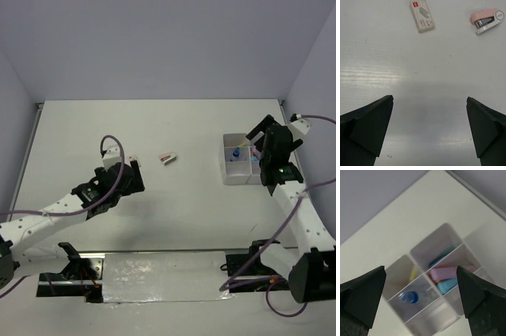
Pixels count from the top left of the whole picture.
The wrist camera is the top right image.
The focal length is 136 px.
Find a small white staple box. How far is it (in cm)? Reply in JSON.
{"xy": [422, 15], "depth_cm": 24.8}
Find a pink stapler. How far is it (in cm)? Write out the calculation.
Pixel: (488, 20)
Edges: (475, 24), (501, 11)
Size in pixels = √((501 − 475)² + (24 − 11)²) = 29 px
Actual size ≈ 5.8 cm
Depth = focal length × actual size / size in pixels = 136 × 5.8 / 29 = 27.2 cm
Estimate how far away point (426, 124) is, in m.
0.261
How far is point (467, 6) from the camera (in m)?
0.286
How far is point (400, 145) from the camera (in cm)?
24.9
